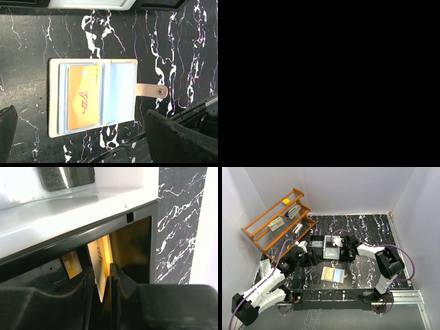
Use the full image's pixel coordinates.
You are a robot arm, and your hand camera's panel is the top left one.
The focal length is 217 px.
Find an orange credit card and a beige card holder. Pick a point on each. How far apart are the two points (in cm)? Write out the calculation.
Orange credit card: at (83, 97), depth ≈ 29.6 cm
Beige card holder: at (54, 100), depth ≈ 27.6 cm
Gap in the image plane ≈ 3.7 cm
Depth gap = 29.6 - 27.6 = 2.0 cm
Total distance = √(gap in the image plane² + depth gap²) = √(3.7² + 2.0²) = 4.2 cm
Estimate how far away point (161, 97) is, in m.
0.346
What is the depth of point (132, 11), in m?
0.340
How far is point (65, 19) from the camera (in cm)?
27.6
